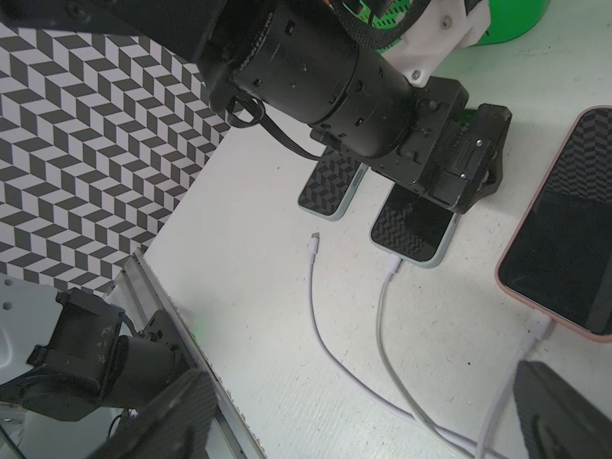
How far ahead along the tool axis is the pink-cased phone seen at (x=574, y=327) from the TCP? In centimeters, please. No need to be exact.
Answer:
Counting only the direction the gripper points, the pink-cased phone seen at (x=574, y=327) is ahead of the jaw tips by 7 centimeters.
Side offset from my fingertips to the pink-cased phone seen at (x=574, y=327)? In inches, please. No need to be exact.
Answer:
Lining my fingers up with the pink-cased phone seen at (x=574, y=327) takes a sideways move of 6 inches to the right.
